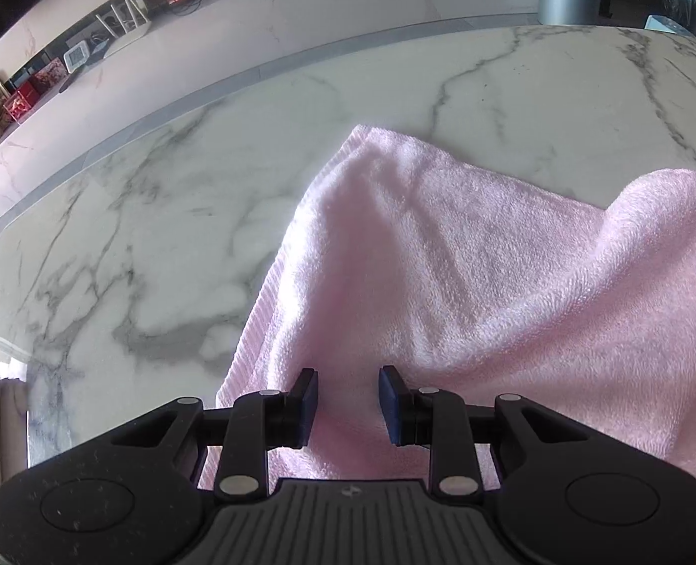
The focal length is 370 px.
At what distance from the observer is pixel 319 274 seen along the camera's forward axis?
0.177 m

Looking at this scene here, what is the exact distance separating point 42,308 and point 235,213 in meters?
0.206

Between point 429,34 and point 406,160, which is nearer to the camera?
point 406,160

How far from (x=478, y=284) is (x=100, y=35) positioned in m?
1.628

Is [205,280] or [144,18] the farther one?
[144,18]

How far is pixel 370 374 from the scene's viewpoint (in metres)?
0.156

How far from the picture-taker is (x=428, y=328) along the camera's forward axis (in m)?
0.161

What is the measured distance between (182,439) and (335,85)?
30.6 cm

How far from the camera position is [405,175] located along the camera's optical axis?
204 mm

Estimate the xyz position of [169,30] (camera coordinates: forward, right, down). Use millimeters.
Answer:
(928, -593, -843)

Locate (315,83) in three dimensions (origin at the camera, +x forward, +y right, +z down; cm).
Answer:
(30.4, -2.9, -18.1)

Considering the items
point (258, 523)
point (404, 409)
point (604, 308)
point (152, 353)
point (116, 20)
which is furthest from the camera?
point (116, 20)

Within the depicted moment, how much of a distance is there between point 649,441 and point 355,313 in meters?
0.156

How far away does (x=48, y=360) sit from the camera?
0.220 metres

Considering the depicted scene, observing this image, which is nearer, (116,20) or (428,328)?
(428,328)

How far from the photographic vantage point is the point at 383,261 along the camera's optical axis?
0.590 ft

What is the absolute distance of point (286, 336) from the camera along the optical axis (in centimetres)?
16.2

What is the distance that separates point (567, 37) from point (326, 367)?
1.387 feet

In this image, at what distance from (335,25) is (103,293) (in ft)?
4.075

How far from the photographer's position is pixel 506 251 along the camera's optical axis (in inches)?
6.79

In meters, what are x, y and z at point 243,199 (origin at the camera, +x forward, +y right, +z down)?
(0.247, -0.072, -0.058)

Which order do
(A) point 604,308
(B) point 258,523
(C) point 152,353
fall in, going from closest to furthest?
(B) point 258,523 < (A) point 604,308 < (C) point 152,353

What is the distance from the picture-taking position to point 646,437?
0.118 m
